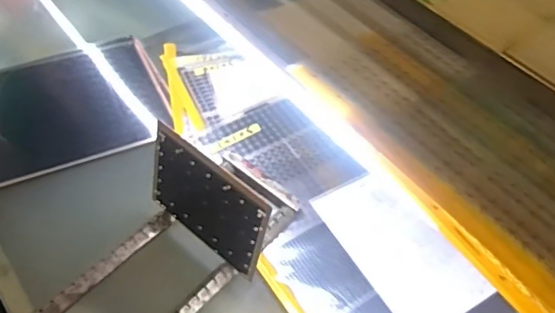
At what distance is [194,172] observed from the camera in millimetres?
813

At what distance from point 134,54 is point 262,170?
0.452m

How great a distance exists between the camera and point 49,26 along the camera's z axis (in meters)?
1.393

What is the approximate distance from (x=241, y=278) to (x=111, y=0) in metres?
1.494

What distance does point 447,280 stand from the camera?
35.46 inches

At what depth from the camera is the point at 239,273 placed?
0.858m

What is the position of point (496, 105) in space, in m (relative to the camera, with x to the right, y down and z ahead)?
(0.304, -0.071, 0.725)

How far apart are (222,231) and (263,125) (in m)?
0.316

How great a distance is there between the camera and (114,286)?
2.787ft

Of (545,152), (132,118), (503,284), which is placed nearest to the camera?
(503,284)

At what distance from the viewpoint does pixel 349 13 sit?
0.851m

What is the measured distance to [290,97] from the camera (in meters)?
1.129

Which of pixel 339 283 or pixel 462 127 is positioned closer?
pixel 462 127

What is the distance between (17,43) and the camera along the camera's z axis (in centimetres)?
137.3

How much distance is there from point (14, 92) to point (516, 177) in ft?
3.804

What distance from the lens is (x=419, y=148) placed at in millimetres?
658

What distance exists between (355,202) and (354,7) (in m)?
0.358

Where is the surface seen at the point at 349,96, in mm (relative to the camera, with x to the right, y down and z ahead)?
(97, -80, 704)

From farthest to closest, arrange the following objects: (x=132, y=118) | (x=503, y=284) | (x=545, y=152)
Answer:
1. (x=132, y=118)
2. (x=545, y=152)
3. (x=503, y=284)

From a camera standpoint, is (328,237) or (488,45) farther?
(328,237)

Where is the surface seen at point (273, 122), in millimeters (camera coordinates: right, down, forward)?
(-8, -72, 1093)

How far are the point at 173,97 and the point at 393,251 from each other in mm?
555
